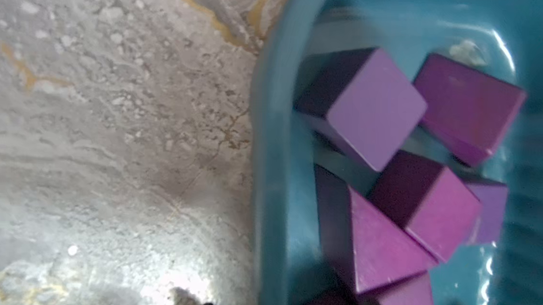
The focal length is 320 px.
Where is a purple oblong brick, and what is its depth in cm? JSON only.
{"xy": [419, 193], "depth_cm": 12.8}
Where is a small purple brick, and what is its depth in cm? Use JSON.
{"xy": [361, 103], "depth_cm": 10.8}
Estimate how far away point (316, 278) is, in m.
0.15
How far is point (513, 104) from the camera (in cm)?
13.5
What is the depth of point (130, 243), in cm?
12.0
